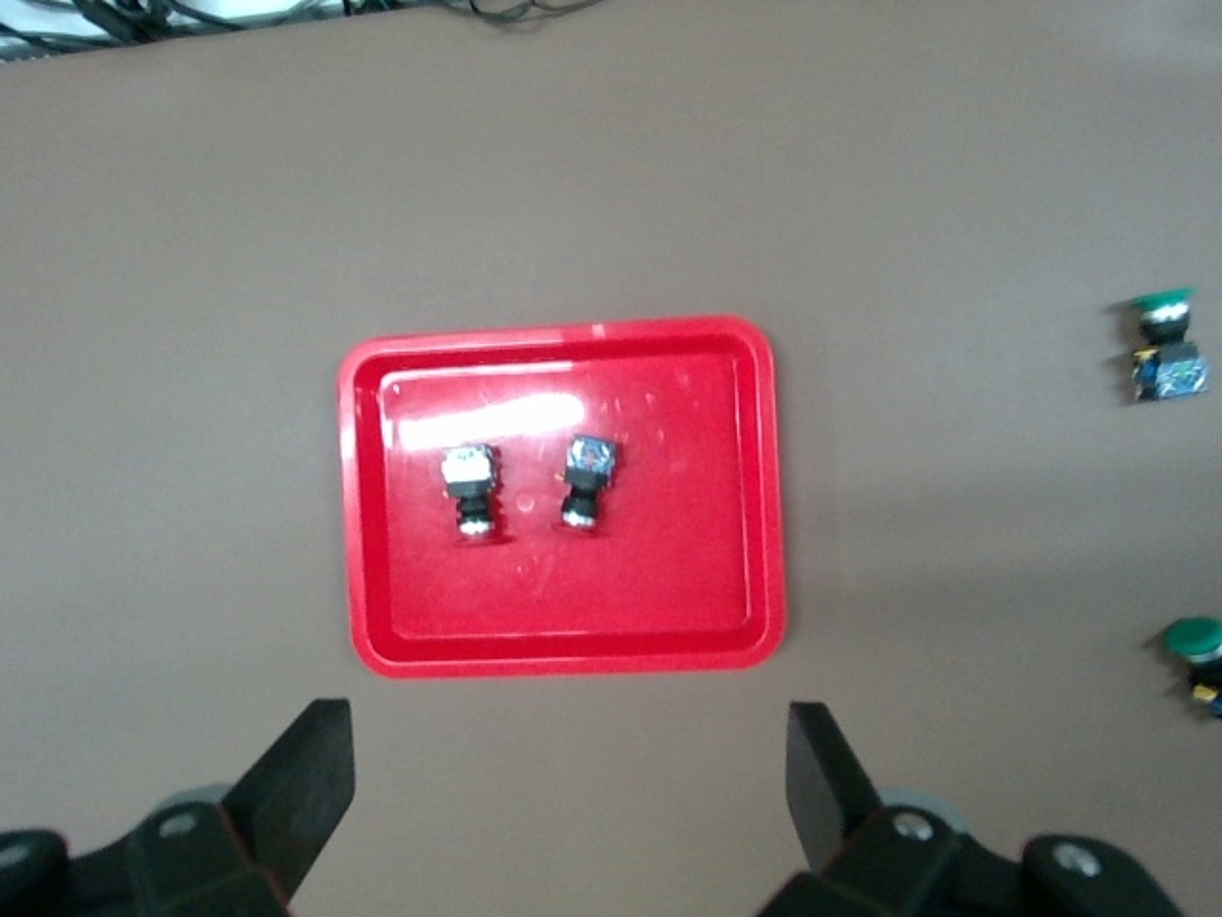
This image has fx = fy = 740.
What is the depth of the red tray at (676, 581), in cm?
56.8
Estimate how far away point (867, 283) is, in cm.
57.3
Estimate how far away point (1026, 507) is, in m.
0.570
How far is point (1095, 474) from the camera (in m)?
0.566
